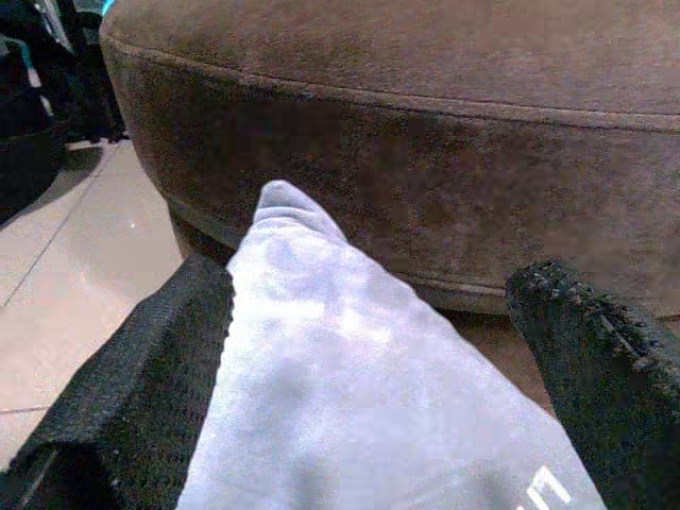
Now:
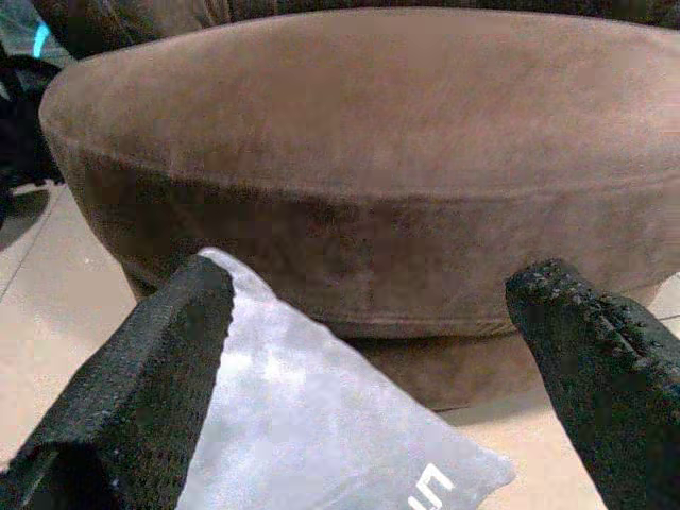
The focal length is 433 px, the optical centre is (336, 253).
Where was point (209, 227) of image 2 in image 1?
[281, 155]
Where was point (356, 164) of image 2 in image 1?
[480, 72]
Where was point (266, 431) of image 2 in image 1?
[342, 398]
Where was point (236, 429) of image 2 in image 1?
[304, 391]
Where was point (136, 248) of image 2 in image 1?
[191, 181]
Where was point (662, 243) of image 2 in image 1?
out of view
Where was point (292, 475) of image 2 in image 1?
[376, 458]
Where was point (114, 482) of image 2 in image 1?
on the gripper
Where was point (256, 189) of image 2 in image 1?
[347, 101]
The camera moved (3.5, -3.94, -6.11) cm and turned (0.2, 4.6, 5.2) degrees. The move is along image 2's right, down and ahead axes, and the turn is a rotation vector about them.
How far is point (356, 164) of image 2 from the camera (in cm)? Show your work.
Match in image 1: (480, 72)
Lens distortion: small
Without the rotation = (480, 72) rotated by (-0.2, -4.6, -5.2) degrees = (426, 67)
Parallax in y = 67 − 164 = -97 px
Pixels from centre = 67 − 253 = -186 px
Depth = (focal length × move down − pixels from centre × move ahead) / parallax = (433 × (-3.94) − (-186) × (-6.11)) / (-97) = (-1706.02 − 1136.46) / (-97) = -2842.48 / (-97) = 29.3 cm
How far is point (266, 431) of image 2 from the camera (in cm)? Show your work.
Match in image 1: (342, 398)
Lens distortion: small
Without the rotation = (342, 398) rotated by (-0.2, -4.6, -5.2) degrees = (320, 400)
Parallax in x = 320 − 266 = 54 px
Pixels from centre = 320 − 336 = -16 px
Depth = (focal length × move right − pixels from centre × move ahead) / parallax = (433 × 3.5 − (-16) × (-6.11)) / 54 = (1515.5 − 97.76) / 54 = 1417.74 / 54 = 26.3 cm
